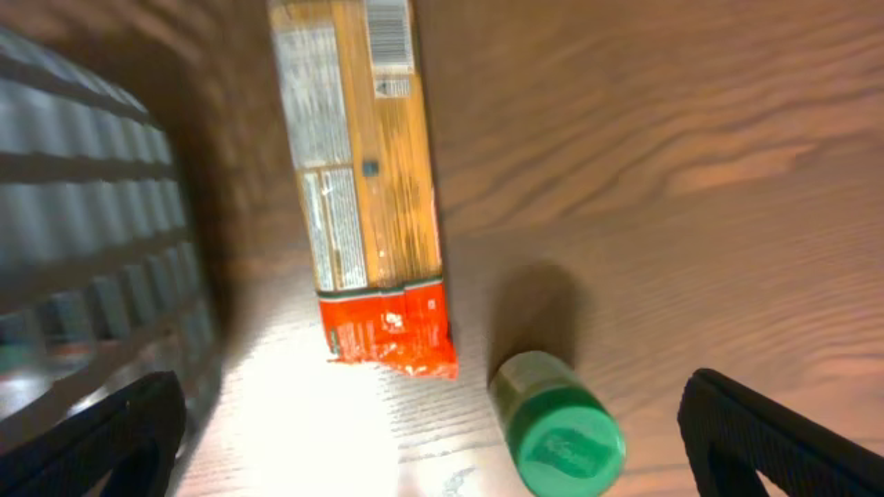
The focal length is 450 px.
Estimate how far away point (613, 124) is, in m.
0.32
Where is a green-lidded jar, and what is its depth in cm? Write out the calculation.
Position in the image: (567, 442)
Edges: (509, 448), (599, 403)
Span in pixels = √((599 - 509)² + (448 - 403)²) = 101 px
Actual span ≈ 5.9 cm
Depth = focal length · actual span / span in pixels = 450 · 5.9 / 101 = 26.3 cm
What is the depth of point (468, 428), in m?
0.35
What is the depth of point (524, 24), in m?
0.30
